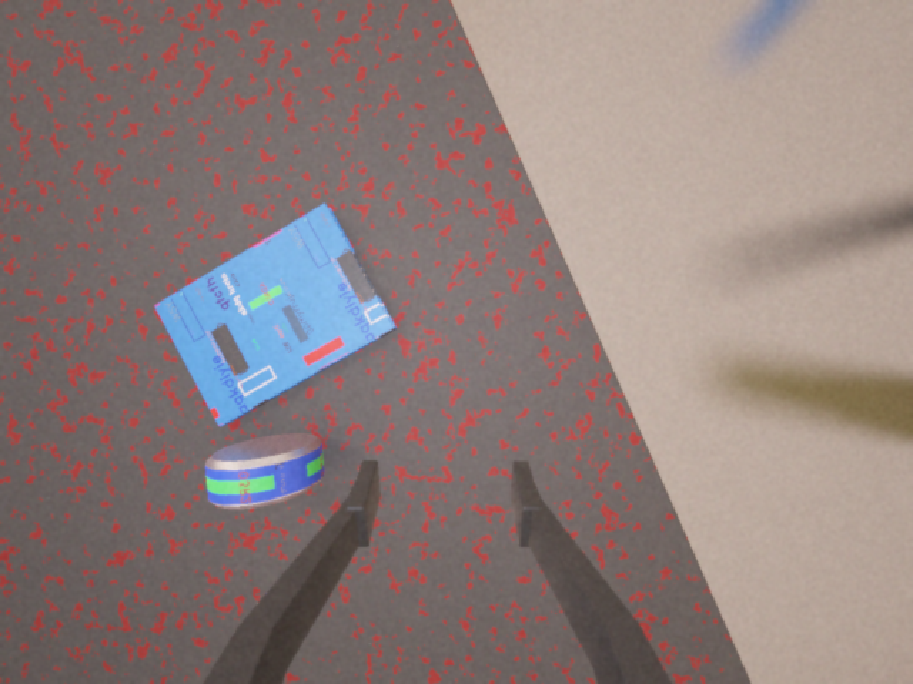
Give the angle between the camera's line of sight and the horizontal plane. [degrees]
86 deg

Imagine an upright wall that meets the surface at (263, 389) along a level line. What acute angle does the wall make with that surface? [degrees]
89 deg

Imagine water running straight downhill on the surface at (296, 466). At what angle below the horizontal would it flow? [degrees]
58 deg

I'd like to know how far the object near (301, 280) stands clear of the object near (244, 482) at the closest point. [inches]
1.0 inches

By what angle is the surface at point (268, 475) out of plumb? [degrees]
59 deg

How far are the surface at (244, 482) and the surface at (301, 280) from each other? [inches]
6.7 inches

